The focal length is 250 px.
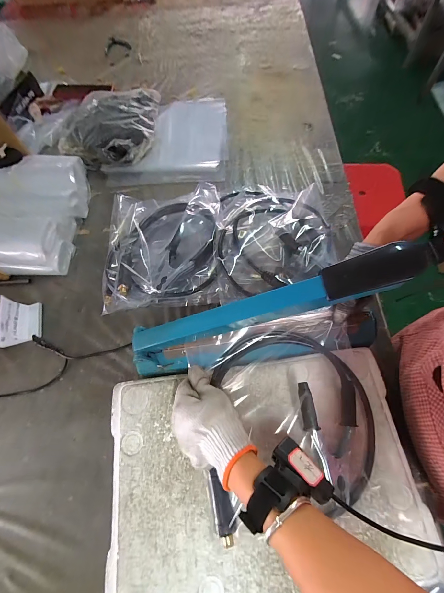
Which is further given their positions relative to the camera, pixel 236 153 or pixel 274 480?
pixel 236 153

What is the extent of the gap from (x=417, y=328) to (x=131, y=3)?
1514 millimetres

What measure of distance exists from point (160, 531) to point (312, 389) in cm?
27.3

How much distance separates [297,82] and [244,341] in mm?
881

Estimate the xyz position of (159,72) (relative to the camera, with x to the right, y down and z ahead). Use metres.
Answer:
(-0.194, -0.693, 0.895)

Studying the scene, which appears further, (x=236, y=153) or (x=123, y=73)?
(x=123, y=73)

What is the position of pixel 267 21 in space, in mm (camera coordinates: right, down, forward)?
(171, -972, 1029)

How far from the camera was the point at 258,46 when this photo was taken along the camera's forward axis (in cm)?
95.0

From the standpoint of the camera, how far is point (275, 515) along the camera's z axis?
198 millimetres

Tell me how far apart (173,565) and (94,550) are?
0.450ft

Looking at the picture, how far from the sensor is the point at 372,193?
0.897 m

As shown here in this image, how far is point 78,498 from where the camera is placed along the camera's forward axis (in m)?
0.356

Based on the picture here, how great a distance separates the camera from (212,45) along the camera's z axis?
97.0cm

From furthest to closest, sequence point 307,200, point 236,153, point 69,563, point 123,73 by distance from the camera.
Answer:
point 123,73, point 236,153, point 307,200, point 69,563

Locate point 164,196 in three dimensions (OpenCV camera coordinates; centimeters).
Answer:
(-14.0, -23.5, 66.2)

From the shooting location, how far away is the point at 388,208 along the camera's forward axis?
868mm

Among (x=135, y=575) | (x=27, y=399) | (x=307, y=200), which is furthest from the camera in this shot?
(x=307, y=200)

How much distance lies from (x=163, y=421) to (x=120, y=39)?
1257mm

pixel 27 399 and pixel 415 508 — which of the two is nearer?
pixel 415 508

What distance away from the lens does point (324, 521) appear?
195 mm

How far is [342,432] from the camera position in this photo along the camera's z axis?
31.6 cm

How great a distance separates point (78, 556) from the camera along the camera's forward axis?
0.319m

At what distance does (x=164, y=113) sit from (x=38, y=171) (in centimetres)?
38.1
